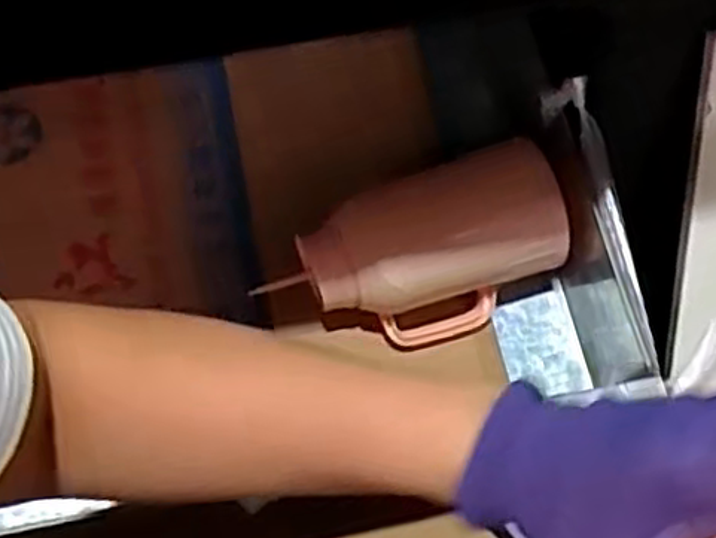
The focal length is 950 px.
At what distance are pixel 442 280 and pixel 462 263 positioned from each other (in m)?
0.027

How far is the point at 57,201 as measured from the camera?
1.009 metres

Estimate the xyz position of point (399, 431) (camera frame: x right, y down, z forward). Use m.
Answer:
(0.017, 0.066, 0.385)

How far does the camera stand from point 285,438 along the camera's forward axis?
407mm

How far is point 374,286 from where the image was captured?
0.896 metres

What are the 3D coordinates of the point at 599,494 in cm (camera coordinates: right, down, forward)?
(8.3, 7.7, 32.8)

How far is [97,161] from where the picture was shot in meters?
1.022

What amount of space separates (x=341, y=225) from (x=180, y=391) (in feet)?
1.648

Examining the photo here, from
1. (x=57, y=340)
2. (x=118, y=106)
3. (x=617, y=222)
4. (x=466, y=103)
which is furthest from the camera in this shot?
(x=466, y=103)

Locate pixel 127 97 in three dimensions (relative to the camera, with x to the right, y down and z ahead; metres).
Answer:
(-0.257, -0.191, 1.048)

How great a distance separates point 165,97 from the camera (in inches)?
41.53

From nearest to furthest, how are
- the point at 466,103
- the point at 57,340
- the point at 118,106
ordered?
the point at 57,340 → the point at 118,106 → the point at 466,103

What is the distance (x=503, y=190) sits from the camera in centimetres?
91.4

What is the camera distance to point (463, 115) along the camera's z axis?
4.423 ft

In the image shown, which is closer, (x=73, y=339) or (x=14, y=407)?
(x=14, y=407)

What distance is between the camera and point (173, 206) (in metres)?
1.037

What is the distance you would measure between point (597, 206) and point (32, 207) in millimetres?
583

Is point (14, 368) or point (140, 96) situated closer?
point (14, 368)

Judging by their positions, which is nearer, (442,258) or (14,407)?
(14,407)

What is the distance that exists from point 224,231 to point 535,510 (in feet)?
2.419

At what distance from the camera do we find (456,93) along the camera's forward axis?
1.313m

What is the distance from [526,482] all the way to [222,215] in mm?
742

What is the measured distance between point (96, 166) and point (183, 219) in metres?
0.110
